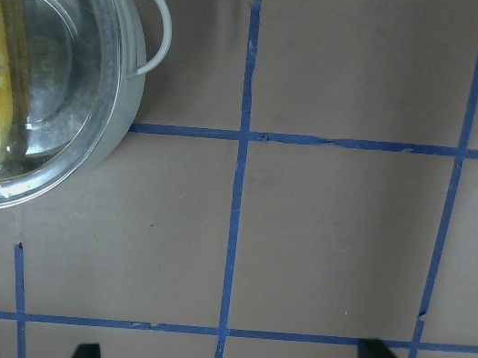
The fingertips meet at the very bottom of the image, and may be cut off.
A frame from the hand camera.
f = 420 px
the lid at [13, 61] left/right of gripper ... left
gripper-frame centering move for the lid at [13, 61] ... left by 7 inches / up by 6 inches
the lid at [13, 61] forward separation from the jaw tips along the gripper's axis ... 9 inches
